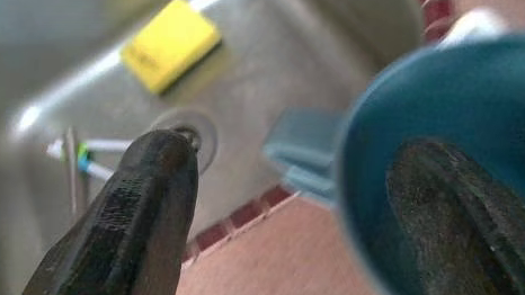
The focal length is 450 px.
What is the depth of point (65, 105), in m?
0.491
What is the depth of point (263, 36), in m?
0.464
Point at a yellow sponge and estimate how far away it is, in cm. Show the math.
Pixel: (179, 35)
Edge pixels: (136, 76), (201, 16)
Size in pixels = √((201 − 136)² + (76 − 16)²) = 88 px
Real size ≈ 9.2 cm
Depth = focal length × real size ÷ size in pixels = 450 × 9.2 ÷ 88 = 47.0 cm
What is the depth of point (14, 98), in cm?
46.4
